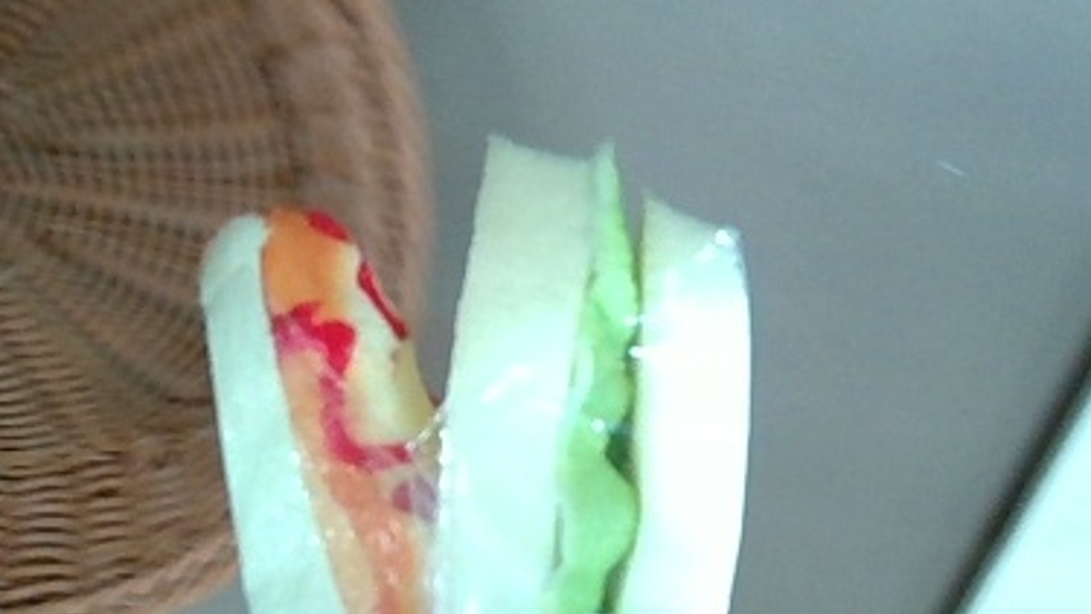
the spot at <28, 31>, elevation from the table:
17 millimeters
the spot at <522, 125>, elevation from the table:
0 millimeters
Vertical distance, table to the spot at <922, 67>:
0 millimeters
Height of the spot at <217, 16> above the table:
16 millimeters
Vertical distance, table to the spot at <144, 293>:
15 millimeters
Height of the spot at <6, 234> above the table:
15 millimeters
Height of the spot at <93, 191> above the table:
17 millimeters
